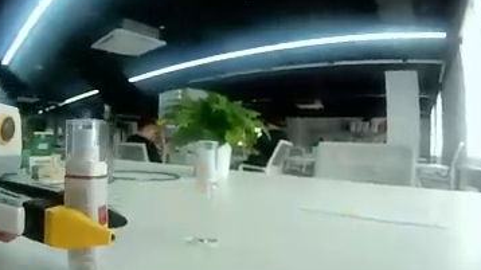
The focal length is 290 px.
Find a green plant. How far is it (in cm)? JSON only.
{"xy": [214, 117], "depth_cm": 94.9}
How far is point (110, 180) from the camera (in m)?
0.832
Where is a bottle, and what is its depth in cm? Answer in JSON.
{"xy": [85, 133], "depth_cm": 19.0}
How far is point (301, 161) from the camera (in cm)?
345.8
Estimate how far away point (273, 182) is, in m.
0.987
